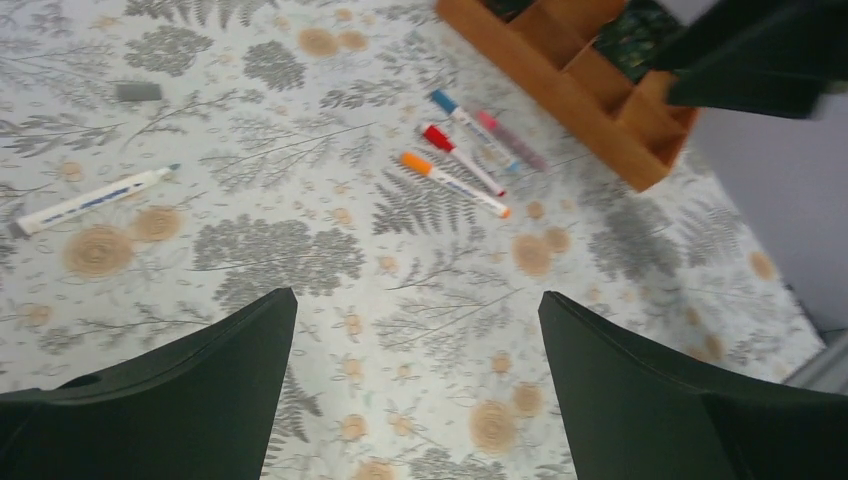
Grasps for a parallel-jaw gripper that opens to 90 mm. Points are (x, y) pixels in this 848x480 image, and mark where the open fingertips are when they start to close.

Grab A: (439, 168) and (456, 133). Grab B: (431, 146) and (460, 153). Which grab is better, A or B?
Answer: A

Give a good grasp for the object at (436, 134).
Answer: [[446, 170], [464, 144]]

